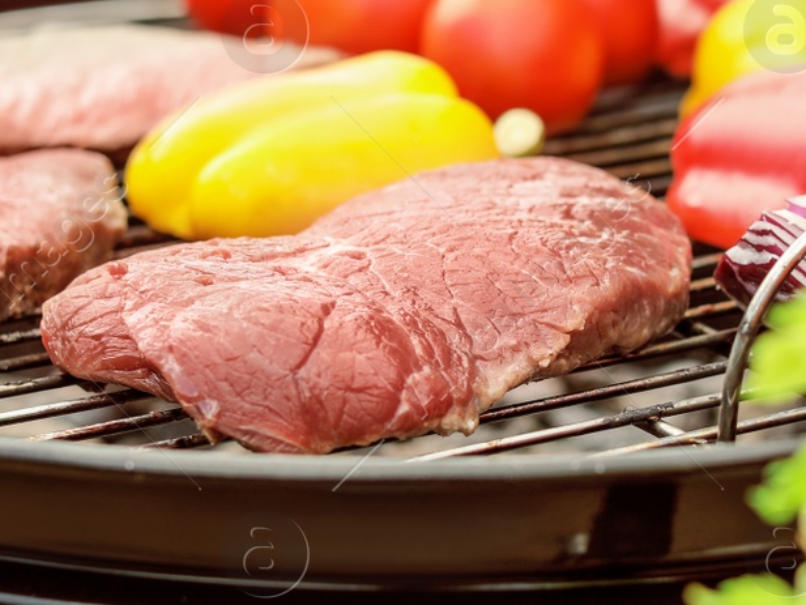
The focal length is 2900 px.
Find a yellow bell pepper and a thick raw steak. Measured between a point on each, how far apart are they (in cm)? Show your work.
Yellow bell pepper: at (299, 144), depth ≈ 91.7 cm
Thick raw steak: at (386, 303), depth ≈ 79.0 cm
Difference across the image ≈ 6.0 cm
Depth difference = 91.7 - 79.0 = 12.7 cm
Distance = √(difference across the image² + depth difference²) = √(6.0² + 12.7²) = 14.0 cm
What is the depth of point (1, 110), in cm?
96.2
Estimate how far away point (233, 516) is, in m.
0.694
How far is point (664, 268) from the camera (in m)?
0.835
